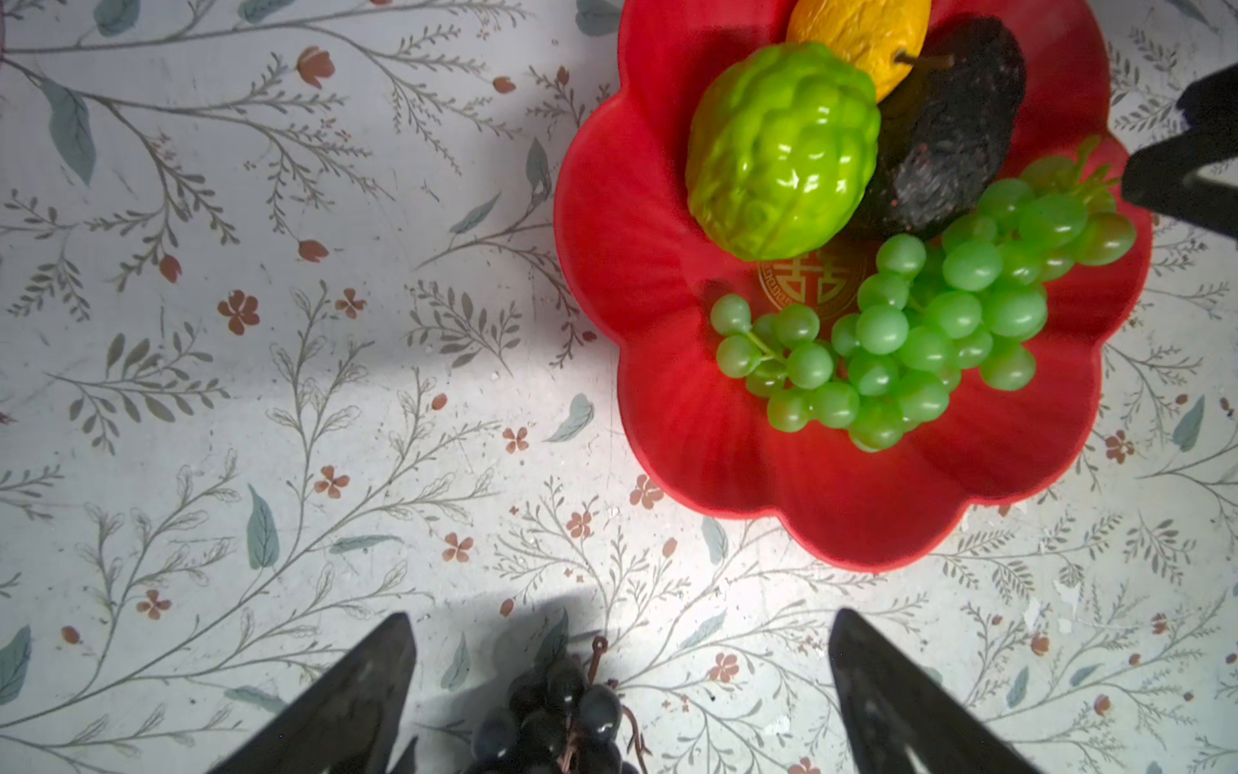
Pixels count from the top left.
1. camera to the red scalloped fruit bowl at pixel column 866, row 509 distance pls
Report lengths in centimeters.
~19.5 cm
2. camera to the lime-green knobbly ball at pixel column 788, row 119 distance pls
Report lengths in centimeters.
~14.5 cm
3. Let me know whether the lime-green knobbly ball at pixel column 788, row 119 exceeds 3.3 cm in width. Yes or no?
yes
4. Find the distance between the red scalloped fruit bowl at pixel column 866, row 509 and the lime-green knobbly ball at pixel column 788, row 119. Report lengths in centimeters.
~15.3 cm
